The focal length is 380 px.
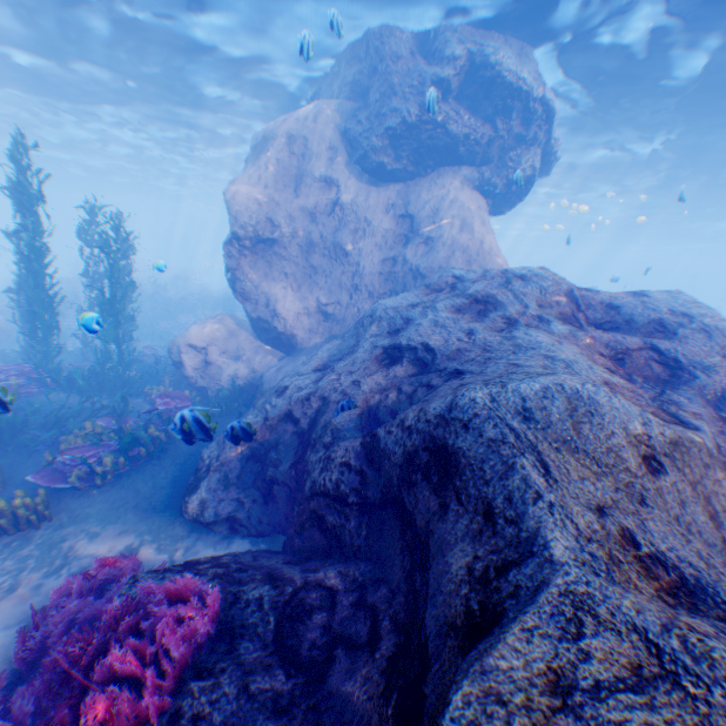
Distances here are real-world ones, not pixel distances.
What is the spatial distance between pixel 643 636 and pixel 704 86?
766 inches

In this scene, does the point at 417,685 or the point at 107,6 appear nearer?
the point at 417,685

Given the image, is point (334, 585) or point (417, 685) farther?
point (334, 585)

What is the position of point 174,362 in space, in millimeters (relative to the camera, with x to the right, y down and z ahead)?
(-5854, -16, 11682)

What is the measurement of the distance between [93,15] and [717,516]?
66.5 feet

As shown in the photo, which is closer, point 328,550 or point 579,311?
point 328,550

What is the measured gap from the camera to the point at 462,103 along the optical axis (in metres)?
11.7

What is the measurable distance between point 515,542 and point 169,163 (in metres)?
39.7

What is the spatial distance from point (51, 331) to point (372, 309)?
32.3 feet

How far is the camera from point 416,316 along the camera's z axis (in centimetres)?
776

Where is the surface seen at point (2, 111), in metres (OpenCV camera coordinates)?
(-22.23, -15.56, 23.33)

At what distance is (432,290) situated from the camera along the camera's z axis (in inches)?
345

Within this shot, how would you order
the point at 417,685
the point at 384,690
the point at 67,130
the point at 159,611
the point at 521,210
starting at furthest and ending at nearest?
the point at 521,210, the point at 67,130, the point at 159,611, the point at 384,690, the point at 417,685

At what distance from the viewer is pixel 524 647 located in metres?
1.86

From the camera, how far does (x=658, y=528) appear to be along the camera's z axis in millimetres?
2648

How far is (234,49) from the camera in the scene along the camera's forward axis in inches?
555

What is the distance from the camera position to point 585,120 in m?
17.0

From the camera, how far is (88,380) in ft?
33.6

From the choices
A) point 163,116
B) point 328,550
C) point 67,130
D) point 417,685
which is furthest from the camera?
point 67,130

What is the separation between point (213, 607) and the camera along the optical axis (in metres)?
3.29

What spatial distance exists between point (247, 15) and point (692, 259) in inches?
3175

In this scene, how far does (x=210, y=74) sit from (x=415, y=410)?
1889 cm

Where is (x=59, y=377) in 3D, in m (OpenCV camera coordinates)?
(-8.68, 0.42, 10.75)
